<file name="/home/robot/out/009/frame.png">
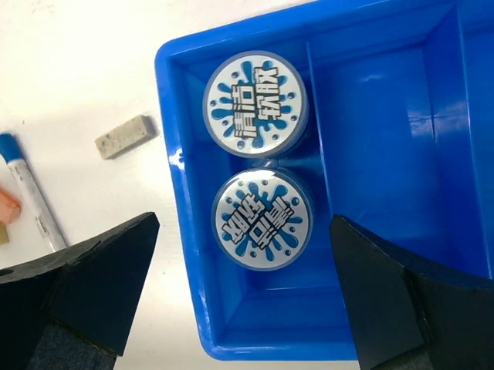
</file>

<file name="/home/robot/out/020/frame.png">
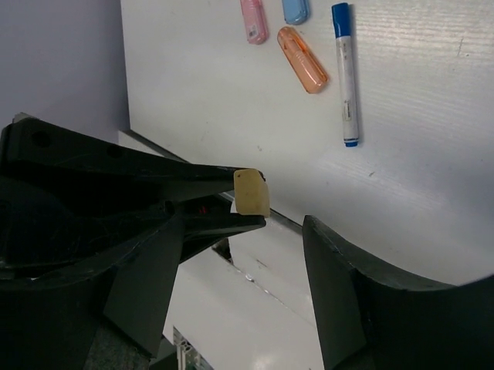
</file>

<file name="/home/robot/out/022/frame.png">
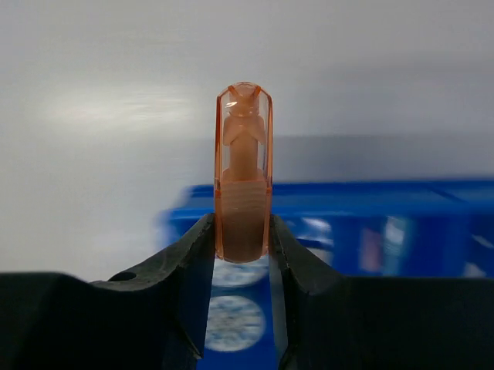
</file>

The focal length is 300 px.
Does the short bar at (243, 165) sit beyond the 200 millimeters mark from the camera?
No.
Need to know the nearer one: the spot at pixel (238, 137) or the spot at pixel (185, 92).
The spot at pixel (238, 137), by the look of it.
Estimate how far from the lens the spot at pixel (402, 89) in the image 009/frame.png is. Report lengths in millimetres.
The camera is 224 millimeters from the spot at pixel (402, 89) in the image 009/frame.png.
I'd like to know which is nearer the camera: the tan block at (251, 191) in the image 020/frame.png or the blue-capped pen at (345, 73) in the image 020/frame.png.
the tan block
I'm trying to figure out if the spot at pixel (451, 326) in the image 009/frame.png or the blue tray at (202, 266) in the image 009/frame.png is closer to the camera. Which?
It looks like the spot at pixel (451, 326) in the image 009/frame.png is nearer.
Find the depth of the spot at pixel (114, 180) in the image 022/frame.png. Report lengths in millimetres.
314 millimeters.
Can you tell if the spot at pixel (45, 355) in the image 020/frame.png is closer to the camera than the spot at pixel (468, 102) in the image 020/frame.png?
Yes.
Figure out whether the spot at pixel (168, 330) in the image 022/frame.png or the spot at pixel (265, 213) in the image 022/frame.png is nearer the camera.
The spot at pixel (168, 330) in the image 022/frame.png, it seems.
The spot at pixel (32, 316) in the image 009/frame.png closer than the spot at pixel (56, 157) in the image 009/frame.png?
Yes.
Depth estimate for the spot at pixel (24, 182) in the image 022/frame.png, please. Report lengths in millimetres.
Its depth is about 313 millimeters.
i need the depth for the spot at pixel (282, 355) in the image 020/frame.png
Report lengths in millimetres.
Looks like 535 millimeters.
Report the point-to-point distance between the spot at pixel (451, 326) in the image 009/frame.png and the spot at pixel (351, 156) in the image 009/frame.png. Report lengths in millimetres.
About 187 millimeters, straight-line.
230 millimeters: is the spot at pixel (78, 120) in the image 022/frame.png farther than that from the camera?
Yes.
